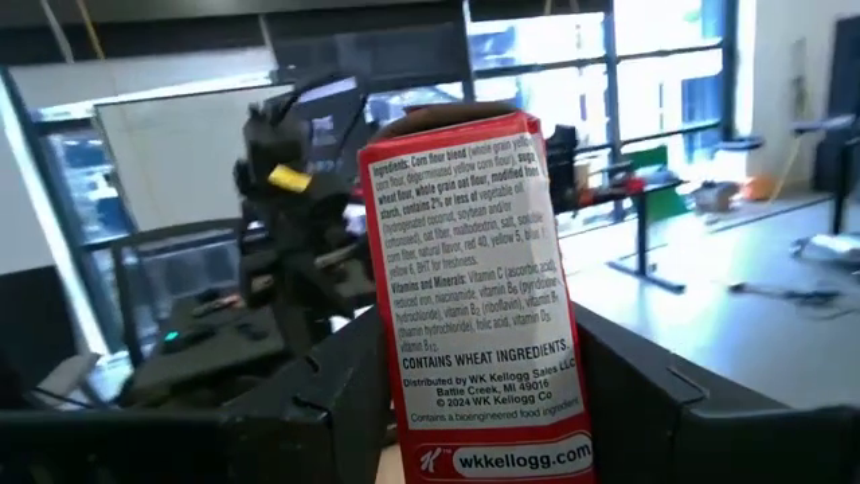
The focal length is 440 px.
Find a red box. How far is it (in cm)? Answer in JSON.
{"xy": [493, 428], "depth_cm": 8.3}
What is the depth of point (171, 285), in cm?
171.1
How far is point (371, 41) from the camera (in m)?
3.514
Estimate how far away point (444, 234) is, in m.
0.085
